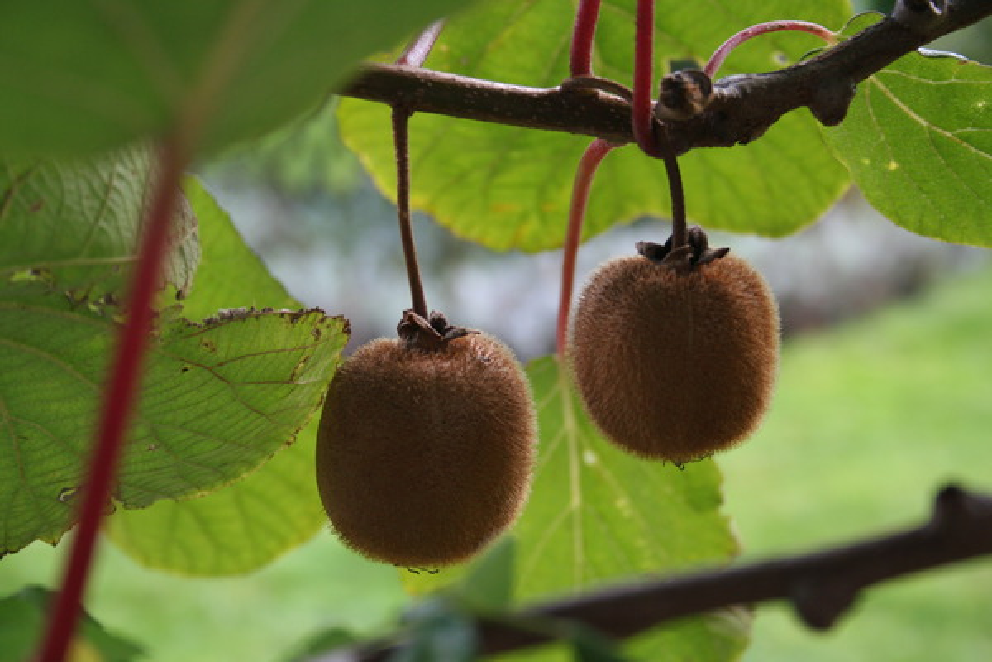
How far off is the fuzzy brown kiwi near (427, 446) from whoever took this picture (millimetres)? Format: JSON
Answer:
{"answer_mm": 436}
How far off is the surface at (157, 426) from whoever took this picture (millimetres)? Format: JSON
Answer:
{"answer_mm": 433}
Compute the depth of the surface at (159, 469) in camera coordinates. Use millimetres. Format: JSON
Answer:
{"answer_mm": 443}
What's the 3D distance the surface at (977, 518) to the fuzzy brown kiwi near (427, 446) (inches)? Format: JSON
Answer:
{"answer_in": 6.7}
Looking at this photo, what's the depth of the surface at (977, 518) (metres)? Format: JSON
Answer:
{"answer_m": 0.290}
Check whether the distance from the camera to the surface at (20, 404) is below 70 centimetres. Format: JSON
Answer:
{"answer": true}
